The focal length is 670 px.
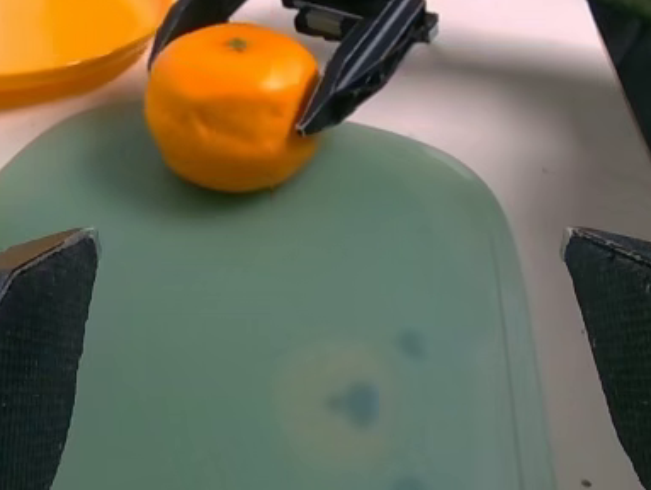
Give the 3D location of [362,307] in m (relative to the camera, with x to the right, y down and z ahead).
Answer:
(0.013, 0.022, 0.248)

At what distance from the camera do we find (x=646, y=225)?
30.0 cm

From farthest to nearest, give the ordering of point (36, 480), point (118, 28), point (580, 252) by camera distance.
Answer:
point (118, 28) > point (580, 252) > point (36, 480)

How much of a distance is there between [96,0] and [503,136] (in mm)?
263

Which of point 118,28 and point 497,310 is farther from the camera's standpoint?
point 118,28

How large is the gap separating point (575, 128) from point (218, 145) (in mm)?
206

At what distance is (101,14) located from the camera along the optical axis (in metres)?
0.39

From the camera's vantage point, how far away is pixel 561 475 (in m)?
0.21

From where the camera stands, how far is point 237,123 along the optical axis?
239 millimetres

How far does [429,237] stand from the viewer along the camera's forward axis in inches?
10.96

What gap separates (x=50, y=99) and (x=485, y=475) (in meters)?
0.25

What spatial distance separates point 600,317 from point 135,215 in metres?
0.21

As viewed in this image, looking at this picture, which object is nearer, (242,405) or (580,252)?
(580,252)

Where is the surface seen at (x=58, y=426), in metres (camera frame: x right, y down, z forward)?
(-0.034, 0.023, 0.085)

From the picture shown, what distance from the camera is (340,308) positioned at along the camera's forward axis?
0.807ft

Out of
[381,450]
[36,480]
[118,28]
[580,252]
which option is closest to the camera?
[36,480]

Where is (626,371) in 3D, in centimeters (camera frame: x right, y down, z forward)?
(3.9, 1.6, 9.1)

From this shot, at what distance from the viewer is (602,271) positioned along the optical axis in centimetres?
9.7

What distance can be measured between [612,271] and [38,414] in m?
0.08

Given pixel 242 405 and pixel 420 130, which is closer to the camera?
pixel 242 405

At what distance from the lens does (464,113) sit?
1.168 feet

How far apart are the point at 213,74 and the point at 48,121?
0.11 m

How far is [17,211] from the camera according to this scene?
0.26 m
